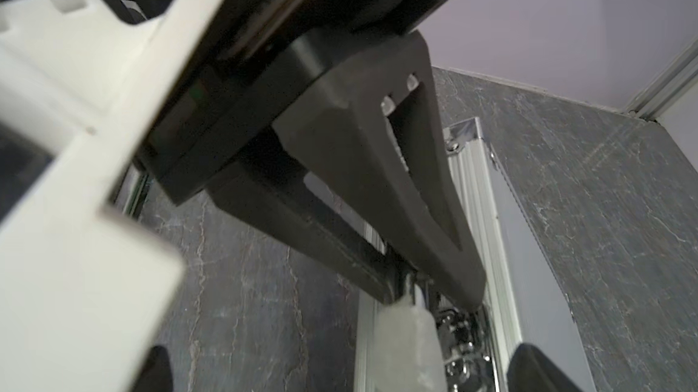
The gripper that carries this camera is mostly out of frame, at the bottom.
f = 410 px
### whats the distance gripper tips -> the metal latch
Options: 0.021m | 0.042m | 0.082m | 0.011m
0.042m

